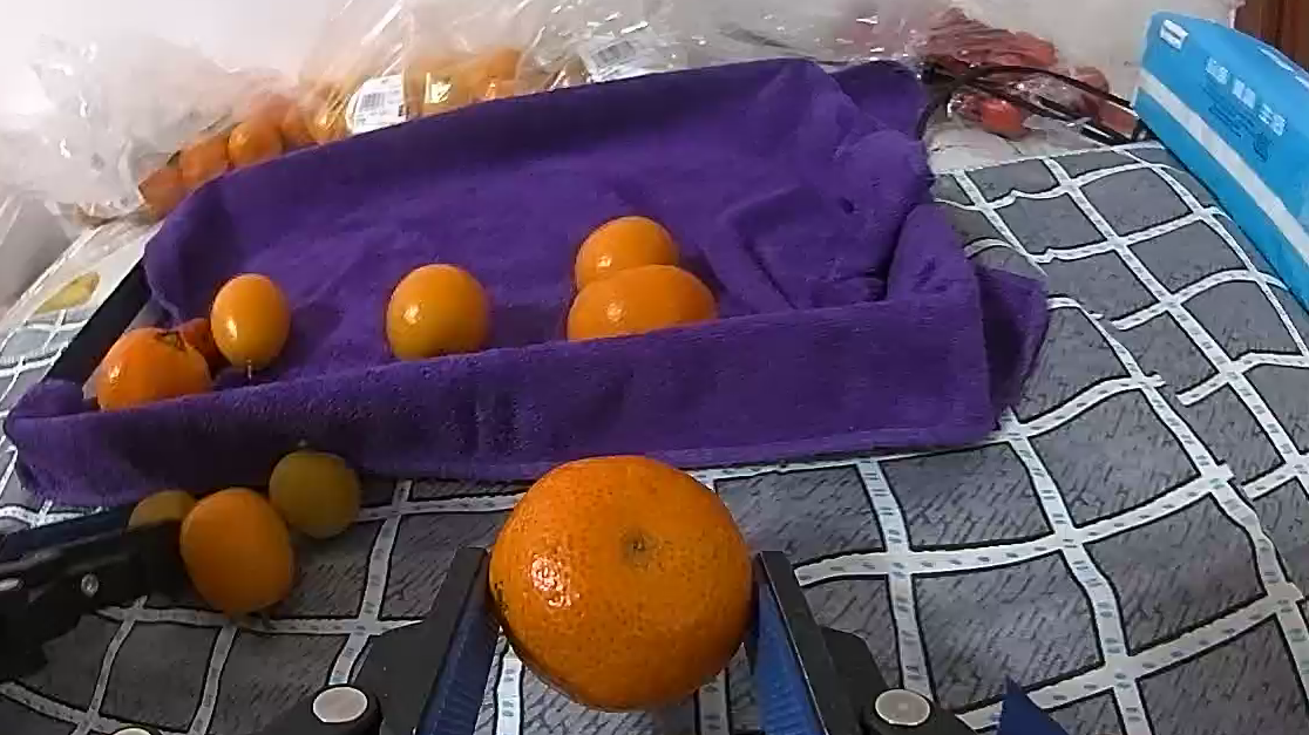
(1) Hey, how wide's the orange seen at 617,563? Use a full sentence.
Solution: From the image, the width of the orange seen at 617,563 is estimated at 0.040 m.
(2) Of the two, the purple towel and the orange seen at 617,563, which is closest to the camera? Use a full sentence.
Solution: Comparing how far the purple towel and the orange seen at 617,563 are from the camera, the nearer is the orange.
